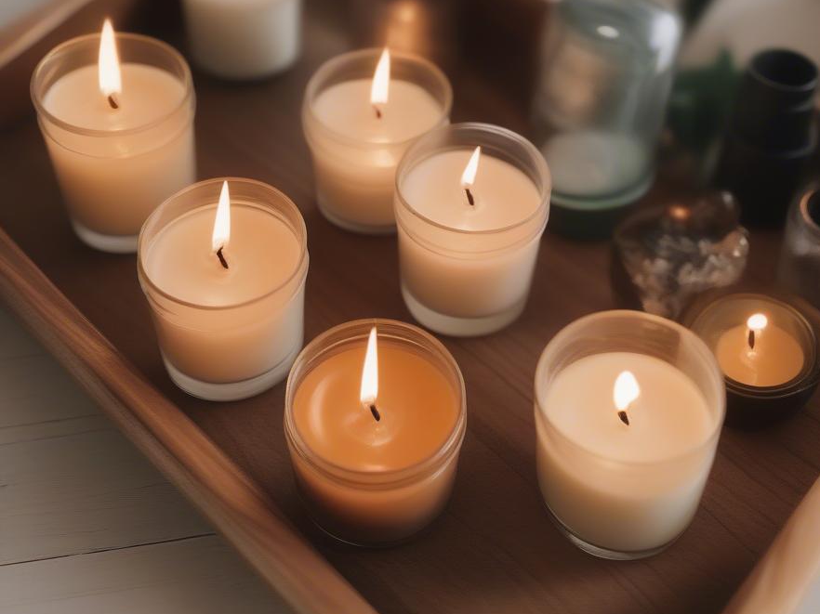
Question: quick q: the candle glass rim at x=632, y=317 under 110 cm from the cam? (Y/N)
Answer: Y

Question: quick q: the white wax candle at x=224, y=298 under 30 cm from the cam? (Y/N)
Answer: N

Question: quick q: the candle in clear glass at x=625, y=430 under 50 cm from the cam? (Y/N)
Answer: N

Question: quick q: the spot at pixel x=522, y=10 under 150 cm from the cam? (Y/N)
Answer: Y

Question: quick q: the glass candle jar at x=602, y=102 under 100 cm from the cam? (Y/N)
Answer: Y

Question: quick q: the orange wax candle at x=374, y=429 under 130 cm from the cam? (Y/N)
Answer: Y

